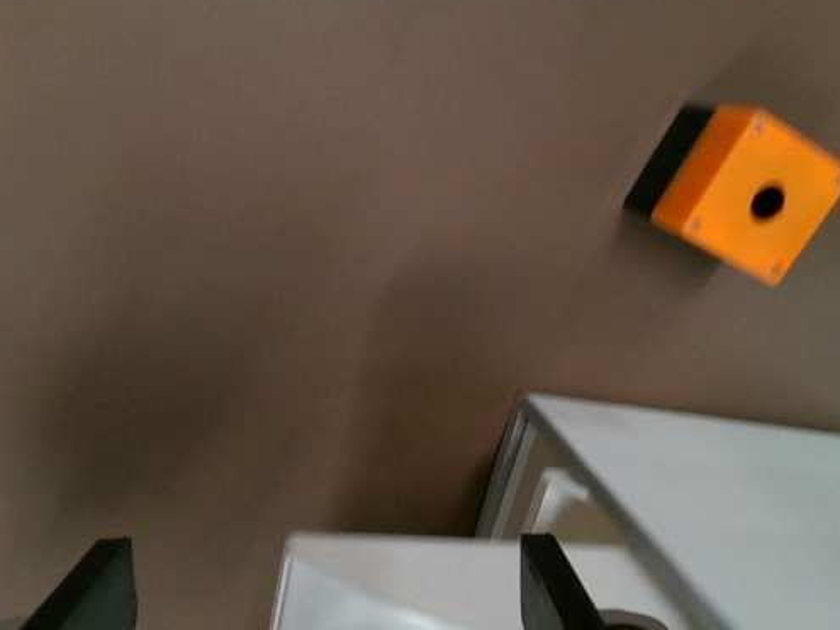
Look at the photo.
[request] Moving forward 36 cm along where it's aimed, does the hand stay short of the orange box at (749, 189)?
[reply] No.
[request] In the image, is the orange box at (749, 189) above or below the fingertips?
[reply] In the image, the orange box at (749, 189) is above the fingertips.
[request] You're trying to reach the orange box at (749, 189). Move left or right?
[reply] The answer is right.
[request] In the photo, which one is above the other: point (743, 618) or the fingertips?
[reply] The fingertips appear above point (743, 618) in the photo.
